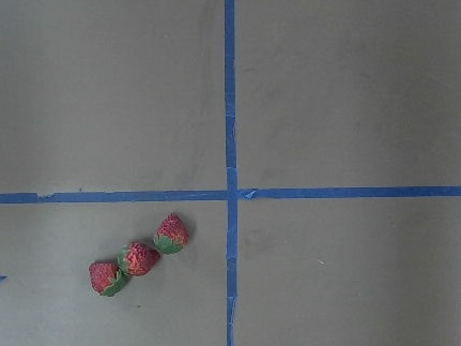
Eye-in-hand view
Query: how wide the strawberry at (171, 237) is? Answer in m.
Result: 0.032 metres
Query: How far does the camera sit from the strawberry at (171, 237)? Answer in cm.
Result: 46.8 centimetres
